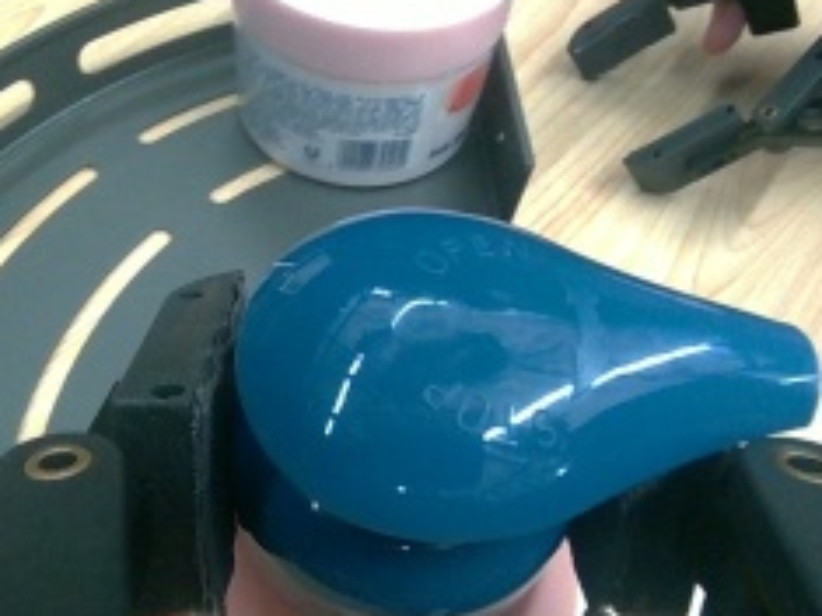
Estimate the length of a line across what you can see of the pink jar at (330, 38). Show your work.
Physical span ≈ 8.3 cm
Edges: (239, 38), (498, 38)
Span in the image = 498 − 239 = 259 px
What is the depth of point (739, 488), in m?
0.07
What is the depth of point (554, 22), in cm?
34.3
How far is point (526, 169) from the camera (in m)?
0.24
